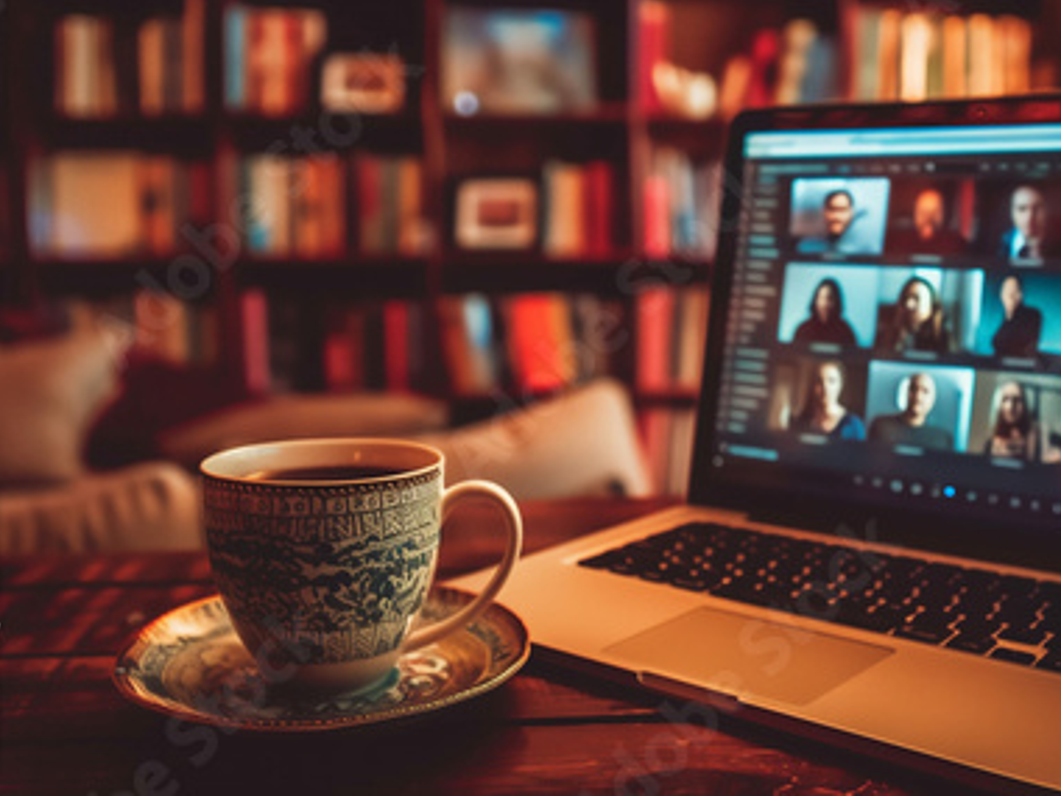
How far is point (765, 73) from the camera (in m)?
2.980
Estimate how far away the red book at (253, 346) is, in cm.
282.8
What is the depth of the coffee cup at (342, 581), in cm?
49.5
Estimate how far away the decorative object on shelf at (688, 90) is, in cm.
292.8
